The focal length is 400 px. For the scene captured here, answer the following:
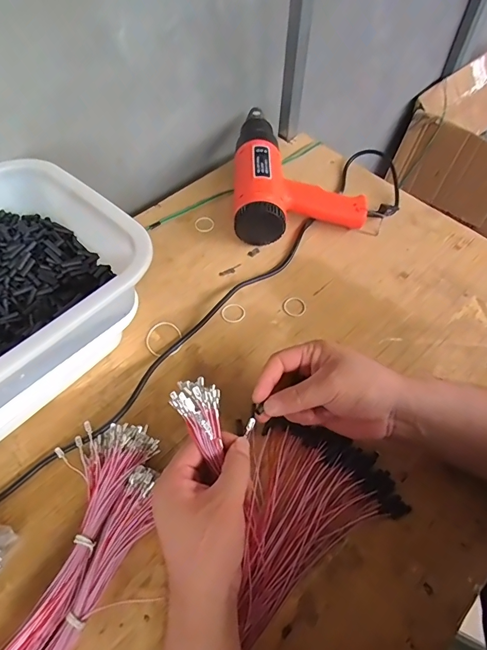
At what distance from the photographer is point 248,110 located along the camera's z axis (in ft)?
2.298

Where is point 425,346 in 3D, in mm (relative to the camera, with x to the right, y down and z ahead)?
(221, 27, 482)

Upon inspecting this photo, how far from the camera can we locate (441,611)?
343 mm

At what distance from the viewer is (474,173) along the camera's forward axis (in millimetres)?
1137

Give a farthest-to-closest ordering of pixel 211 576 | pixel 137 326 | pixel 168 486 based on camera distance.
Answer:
pixel 137 326 → pixel 168 486 → pixel 211 576

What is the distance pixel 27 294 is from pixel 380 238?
463 mm

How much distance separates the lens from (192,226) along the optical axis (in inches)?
23.28

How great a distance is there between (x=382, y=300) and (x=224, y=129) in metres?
0.407

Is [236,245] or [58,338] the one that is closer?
[58,338]

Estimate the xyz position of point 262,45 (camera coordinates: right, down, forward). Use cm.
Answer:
(3.2, -46.5, 66.0)

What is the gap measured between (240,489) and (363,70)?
1215mm

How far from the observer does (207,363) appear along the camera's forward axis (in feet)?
1.542

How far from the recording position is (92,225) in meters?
0.410

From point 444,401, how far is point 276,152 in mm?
421

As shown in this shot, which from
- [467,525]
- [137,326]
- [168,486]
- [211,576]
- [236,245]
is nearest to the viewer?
[211,576]

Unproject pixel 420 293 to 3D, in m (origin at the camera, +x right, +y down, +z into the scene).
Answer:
(0.236, -0.041, 0.528)

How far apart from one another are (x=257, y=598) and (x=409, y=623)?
0.130 m

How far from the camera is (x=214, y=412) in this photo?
0.346 meters

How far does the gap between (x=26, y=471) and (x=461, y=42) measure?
165.3 cm

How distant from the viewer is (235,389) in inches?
17.71

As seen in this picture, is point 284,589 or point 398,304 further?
point 398,304

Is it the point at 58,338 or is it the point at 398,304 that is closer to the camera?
the point at 58,338

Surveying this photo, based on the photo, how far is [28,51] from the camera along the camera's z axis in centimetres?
46.6
